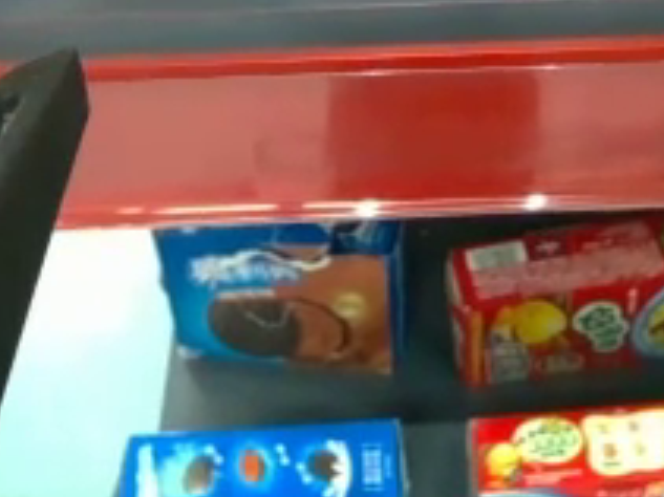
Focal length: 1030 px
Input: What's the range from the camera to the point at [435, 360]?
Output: Looks like 0.598 metres.
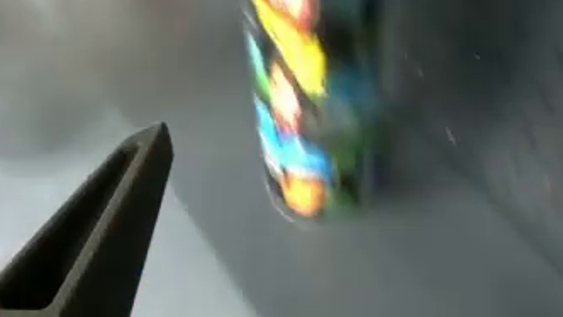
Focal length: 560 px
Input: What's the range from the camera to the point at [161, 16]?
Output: Looks like 0.464 metres.
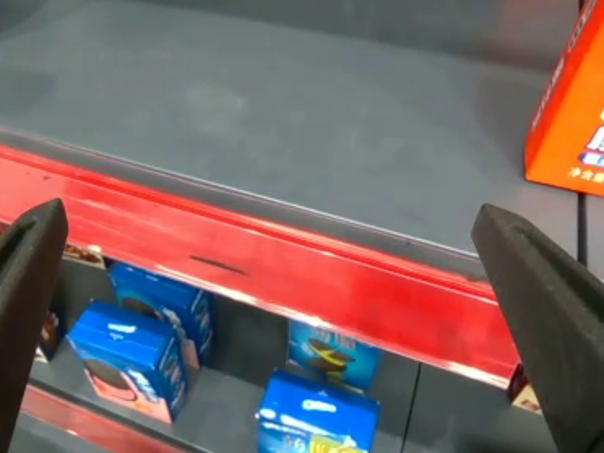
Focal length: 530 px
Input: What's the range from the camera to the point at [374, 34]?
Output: Looks like 0.296 metres.
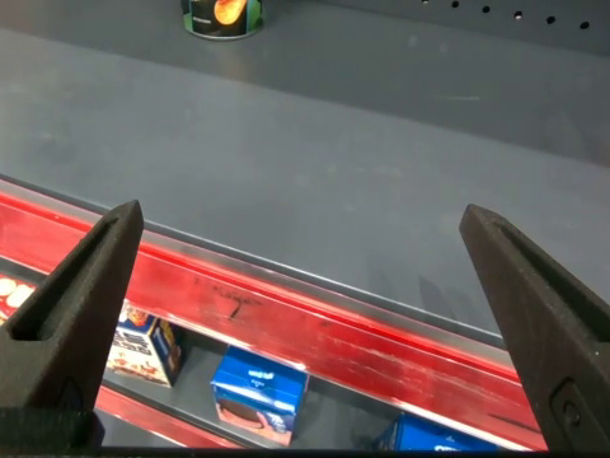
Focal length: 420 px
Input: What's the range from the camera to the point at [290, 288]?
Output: Looks like 0.189 metres.
